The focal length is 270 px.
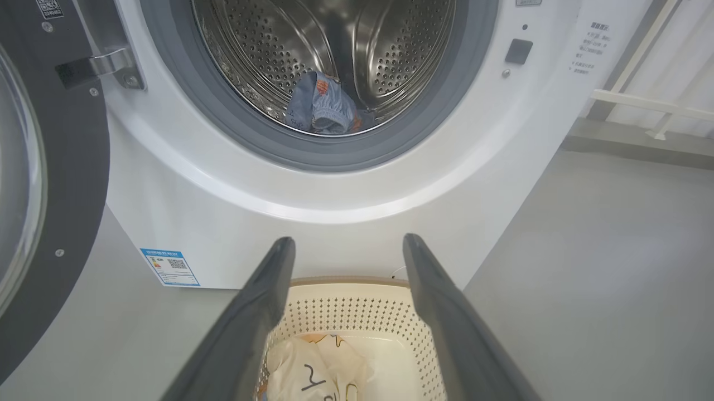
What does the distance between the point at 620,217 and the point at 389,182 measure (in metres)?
0.884

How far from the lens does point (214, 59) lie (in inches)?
13.22

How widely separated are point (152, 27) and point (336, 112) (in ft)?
0.735

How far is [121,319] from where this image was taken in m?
0.463

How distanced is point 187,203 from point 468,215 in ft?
1.273

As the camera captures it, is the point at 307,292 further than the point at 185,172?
Yes

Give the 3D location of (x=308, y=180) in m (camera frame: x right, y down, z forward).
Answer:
(-0.063, -0.019, 0.366)

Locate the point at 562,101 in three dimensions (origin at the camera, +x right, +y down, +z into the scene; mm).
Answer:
(221, -101, 283)

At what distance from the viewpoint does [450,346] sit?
0.063 m

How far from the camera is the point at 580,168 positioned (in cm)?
101.4

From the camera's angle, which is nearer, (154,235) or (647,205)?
(154,235)

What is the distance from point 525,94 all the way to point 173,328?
635 millimetres

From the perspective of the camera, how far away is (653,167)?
1.075 m

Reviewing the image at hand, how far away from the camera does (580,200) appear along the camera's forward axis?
2.809 ft

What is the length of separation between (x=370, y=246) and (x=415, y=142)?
18.3cm

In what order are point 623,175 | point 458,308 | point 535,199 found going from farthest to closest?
point 623,175
point 535,199
point 458,308

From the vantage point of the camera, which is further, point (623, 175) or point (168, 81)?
point (623, 175)

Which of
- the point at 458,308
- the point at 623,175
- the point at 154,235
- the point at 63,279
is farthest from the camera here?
the point at 623,175

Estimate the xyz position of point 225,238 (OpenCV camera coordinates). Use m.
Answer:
(-0.194, 0.066, 0.406)

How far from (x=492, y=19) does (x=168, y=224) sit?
463 millimetres

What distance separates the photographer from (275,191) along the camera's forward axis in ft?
1.229

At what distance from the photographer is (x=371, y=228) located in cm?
40.1

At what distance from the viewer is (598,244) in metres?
0.709
